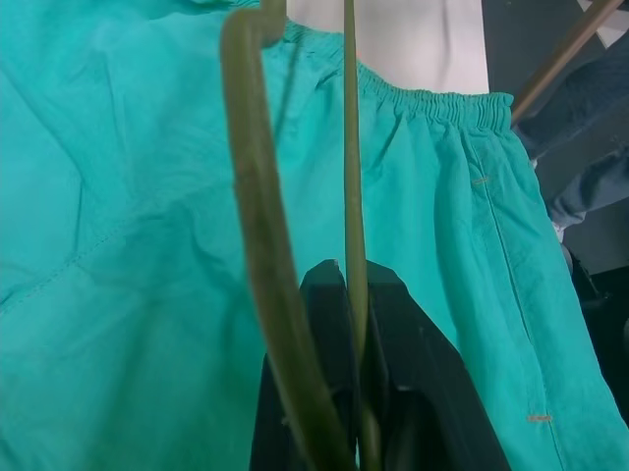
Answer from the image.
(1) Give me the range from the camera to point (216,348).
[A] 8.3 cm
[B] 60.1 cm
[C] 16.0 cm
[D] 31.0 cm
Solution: [C]
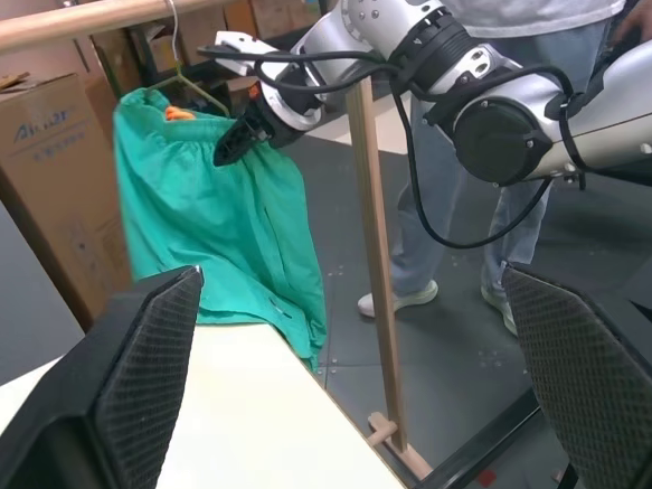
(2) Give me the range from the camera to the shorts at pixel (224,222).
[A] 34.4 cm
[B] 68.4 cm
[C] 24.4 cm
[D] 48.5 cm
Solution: [D]
